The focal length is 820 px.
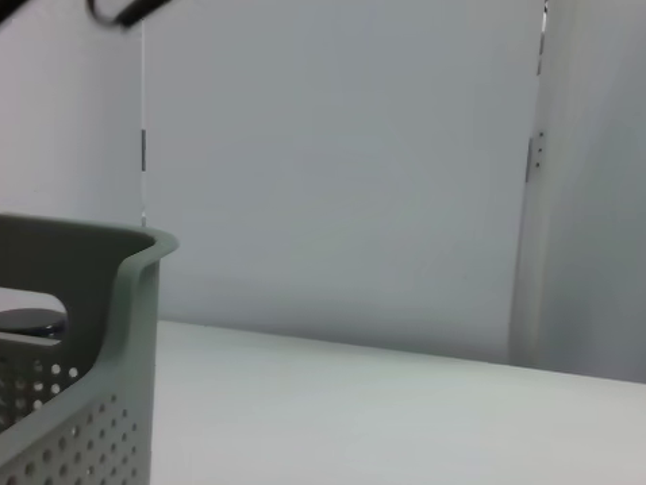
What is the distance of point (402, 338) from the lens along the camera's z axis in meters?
0.858

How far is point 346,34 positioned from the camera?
0.808 meters

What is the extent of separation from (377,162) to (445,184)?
0.070m

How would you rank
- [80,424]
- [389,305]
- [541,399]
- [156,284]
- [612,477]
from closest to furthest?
[80,424]
[156,284]
[612,477]
[541,399]
[389,305]

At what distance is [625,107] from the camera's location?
810mm

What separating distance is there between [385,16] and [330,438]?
410mm

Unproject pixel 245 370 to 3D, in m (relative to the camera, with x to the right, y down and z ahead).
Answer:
(-0.070, 0.117, 0.742)

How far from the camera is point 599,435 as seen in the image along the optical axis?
0.650 metres

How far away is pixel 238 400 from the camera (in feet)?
2.209

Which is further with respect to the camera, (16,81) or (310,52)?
(310,52)

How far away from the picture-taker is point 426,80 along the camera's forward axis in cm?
80.4

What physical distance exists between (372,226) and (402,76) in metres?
0.150

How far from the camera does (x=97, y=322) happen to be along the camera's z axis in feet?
1.264

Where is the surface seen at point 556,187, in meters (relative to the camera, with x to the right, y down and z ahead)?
(0.228, -0.054, 0.824)

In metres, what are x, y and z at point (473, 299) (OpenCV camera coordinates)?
(0.152, 0.058, 0.839)

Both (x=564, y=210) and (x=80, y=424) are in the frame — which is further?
(x=564, y=210)

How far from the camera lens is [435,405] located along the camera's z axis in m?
0.687

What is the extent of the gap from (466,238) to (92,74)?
393 millimetres

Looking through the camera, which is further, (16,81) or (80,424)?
(16,81)

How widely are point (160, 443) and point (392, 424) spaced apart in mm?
181

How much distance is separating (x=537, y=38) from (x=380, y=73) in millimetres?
147

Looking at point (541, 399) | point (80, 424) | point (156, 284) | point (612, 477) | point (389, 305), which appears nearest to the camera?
point (80, 424)

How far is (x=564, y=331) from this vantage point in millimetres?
861
